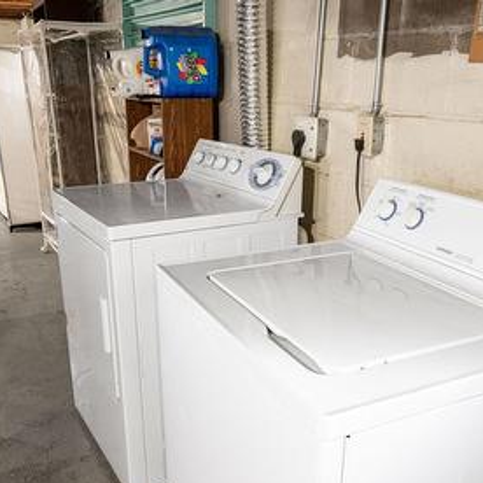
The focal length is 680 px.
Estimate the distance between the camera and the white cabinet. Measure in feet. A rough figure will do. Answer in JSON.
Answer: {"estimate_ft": 16}
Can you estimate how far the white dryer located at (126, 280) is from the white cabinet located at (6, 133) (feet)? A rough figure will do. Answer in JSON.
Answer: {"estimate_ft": 11}
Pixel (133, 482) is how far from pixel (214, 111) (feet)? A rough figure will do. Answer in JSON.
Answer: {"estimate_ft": 5}
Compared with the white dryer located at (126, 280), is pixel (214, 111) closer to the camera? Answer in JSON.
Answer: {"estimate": false}
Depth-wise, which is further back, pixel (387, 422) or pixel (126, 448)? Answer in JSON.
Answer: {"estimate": "pixel (126, 448)"}
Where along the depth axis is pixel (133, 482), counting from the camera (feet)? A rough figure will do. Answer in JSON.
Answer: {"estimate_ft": 7}
